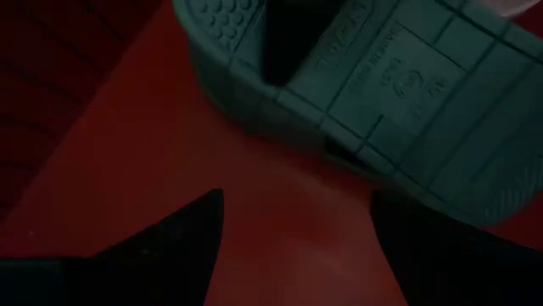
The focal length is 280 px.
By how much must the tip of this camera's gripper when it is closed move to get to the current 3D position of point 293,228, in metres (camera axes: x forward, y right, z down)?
(0.109, 0.006, 0.039)

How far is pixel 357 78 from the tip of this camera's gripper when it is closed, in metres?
0.064

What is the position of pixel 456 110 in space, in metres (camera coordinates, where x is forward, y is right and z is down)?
(0.120, 0.081, -0.020)

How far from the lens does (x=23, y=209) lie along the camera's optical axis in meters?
0.215

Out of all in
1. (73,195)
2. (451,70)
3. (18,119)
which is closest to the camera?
(451,70)

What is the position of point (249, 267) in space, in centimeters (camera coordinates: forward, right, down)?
(21.3, -1.9, 8.7)

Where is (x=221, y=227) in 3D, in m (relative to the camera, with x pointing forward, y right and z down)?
(0.103, -0.019, 0.027)

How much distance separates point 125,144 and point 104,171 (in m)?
0.026

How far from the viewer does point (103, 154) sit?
0.738 feet

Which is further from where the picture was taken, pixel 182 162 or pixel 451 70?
pixel 182 162

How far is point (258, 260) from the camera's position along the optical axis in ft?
0.700

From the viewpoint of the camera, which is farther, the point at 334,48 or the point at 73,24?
the point at 73,24

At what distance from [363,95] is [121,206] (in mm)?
199

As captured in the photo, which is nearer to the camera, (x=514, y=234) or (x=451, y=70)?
(x=451, y=70)

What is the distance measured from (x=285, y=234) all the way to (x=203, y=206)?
0.142m

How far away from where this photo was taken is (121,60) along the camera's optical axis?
23.9 cm

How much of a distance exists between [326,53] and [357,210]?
0.458 feet

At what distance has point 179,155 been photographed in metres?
0.227

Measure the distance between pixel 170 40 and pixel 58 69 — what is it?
3.52 inches

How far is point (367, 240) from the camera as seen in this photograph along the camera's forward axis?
218 millimetres

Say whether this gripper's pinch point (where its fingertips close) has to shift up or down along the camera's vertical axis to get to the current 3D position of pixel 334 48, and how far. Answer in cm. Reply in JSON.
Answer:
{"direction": "up", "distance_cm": 6.7}

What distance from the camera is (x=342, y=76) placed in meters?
0.127

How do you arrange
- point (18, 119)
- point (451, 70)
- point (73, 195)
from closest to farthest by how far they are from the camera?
point (451, 70)
point (18, 119)
point (73, 195)

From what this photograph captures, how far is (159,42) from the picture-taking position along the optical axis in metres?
0.243

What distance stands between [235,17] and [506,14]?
0.250 meters

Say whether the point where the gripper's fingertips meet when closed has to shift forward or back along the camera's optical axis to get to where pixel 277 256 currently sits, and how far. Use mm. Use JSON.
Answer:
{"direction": "forward", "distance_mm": 105}

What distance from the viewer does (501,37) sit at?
0.362ft
